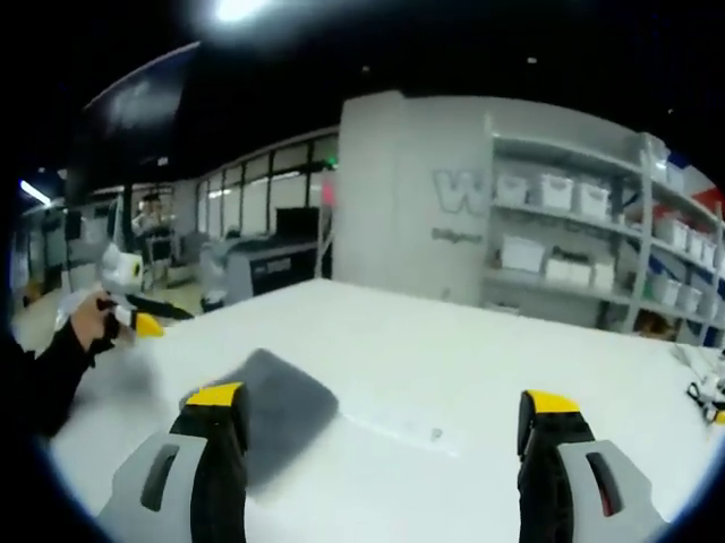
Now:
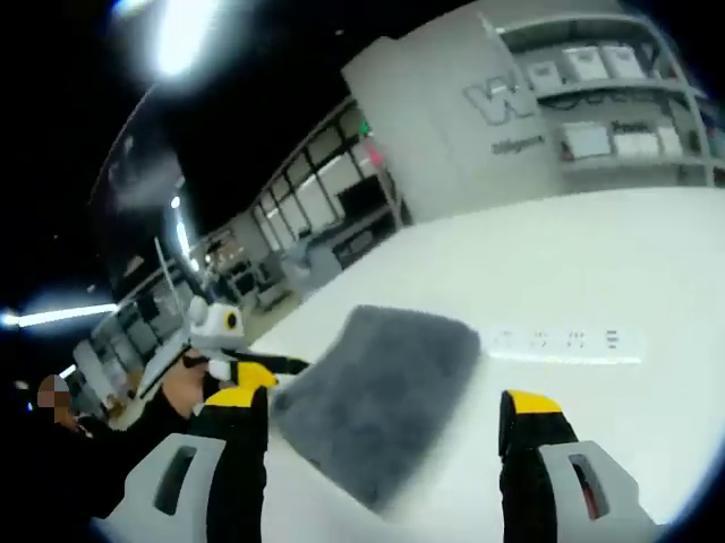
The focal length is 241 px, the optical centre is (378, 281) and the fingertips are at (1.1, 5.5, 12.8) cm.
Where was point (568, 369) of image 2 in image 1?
[398, 444]
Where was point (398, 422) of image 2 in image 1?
[271, 442]
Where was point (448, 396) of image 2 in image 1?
[304, 436]
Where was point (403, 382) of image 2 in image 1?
[279, 417]
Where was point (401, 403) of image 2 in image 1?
[275, 430]
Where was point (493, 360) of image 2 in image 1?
[344, 421]
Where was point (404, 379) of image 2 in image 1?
[281, 415]
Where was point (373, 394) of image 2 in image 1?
[259, 417]
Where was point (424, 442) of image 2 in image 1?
[283, 461]
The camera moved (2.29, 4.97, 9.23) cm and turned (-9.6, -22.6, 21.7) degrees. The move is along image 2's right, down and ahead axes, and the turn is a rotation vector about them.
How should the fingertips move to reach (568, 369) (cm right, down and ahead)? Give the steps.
Match in image 1: (398, 444)
Lens distortion: too large to triangulate
Estimated depth ~ 16.0 cm
Right of the camera ~ 17.5 cm
Down from the camera ~ 8.2 cm
Offset = (right, down, depth) - fingertips = (17.5, 8.2, 16.0) - (1.1, 5.5, 12.8) = (16.4, 2.7, 3.2) cm
Is that point where the fingertips would close? no
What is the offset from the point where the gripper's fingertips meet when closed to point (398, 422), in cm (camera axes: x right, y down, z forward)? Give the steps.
Match in image 1: (271, 442)
Lens distortion: too large to triangulate
Estimated depth ~ 16.1 cm
Right of the camera ~ 1.5 cm
Down from the camera ~ 10.8 cm
Offset = (right, down, depth) - fingertips = (1.5, 10.8, 16.1) - (1.1, 5.5, 12.8) = (0.4, 5.3, 3.3) cm
Is that point where the fingertips would close? no
